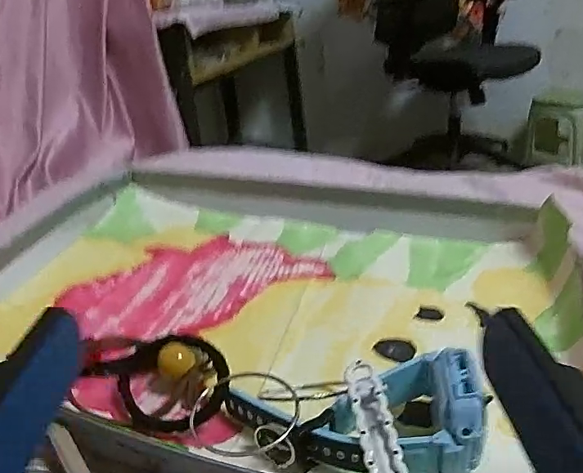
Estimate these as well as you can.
Out of the point at (x=79, y=133) and the point at (x=352, y=152), closest to the camera is the point at (x=79, y=133).
Along the camera's viewing axis, the point at (x=328, y=453) is 0.6 ft out.
The point at (x=423, y=118) lies at roughly 6.8 ft from the camera.
The Euclidean distance from the point at (x=328, y=453) to the point at (x=79, y=133) measures 2.9 ft.
Comparing the point at (x=10, y=31) and the point at (x=361, y=100), the more distant object is the point at (x=361, y=100).
From the point at (x=361, y=100) to the point at (x=534, y=143) it is 2.5 ft.
